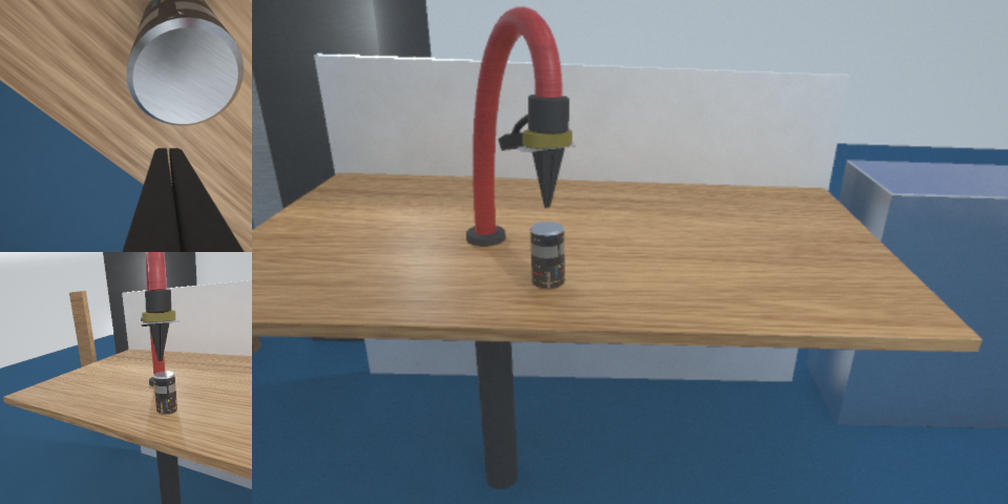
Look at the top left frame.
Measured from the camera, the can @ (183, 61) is 14.5 centimeters away.
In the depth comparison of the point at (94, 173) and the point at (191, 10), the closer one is the point at (191, 10).
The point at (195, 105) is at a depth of 15.9 centimeters.
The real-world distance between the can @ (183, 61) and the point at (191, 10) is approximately 3.2 centimeters.
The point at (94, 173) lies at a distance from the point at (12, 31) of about 117.3 centimeters.
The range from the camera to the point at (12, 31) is 27.5 centimeters.
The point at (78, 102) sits 31.1 centimeters from the camera.
